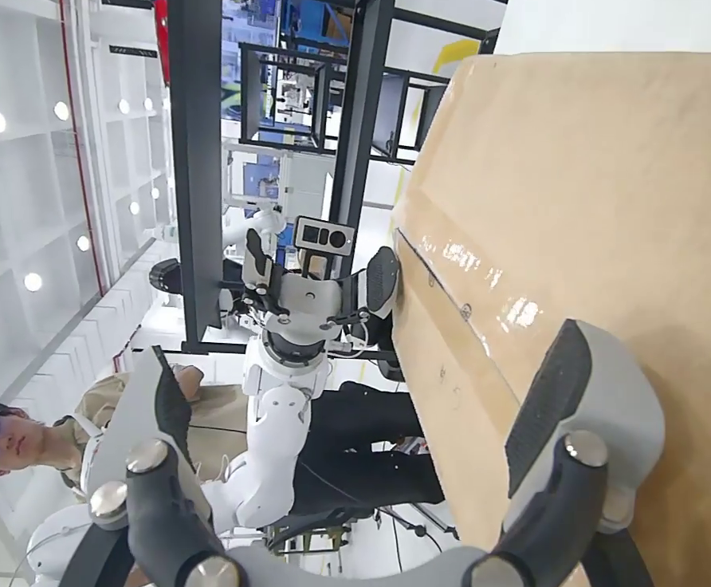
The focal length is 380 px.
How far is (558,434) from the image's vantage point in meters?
0.072

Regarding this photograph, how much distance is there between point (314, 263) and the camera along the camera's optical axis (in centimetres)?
38.7

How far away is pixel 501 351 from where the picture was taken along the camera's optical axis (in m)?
0.167

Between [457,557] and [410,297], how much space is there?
0.240 meters

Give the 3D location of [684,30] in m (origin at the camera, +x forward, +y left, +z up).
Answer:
(0.260, -0.239, 0.193)

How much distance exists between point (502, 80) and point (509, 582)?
22.0 centimetres

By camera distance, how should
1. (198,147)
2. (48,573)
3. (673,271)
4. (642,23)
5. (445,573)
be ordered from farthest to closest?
(198,147), (48,573), (642,23), (673,271), (445,573)

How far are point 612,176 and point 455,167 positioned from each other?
0.123 meters

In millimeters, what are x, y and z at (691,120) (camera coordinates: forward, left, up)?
(101, -93, 48)

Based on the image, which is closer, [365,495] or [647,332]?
[647,332]

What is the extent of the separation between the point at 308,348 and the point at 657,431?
34.1cm

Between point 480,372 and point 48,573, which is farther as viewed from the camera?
point 48,573

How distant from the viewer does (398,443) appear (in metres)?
1.054

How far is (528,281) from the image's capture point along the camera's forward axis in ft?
0.454

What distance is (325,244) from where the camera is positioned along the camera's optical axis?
40.3cm

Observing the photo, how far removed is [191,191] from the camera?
771mm

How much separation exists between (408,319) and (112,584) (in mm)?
244

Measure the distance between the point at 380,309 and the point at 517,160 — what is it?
0.171 meters

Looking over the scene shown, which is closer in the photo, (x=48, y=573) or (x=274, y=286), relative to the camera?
(x=274, y=286)

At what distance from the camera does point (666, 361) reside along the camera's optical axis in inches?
3.96

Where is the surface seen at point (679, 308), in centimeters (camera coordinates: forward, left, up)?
(9.9, -8.8, -0.5)

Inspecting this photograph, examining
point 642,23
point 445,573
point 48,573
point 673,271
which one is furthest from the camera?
point 48,573

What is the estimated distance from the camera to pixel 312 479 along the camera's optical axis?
3.081ft
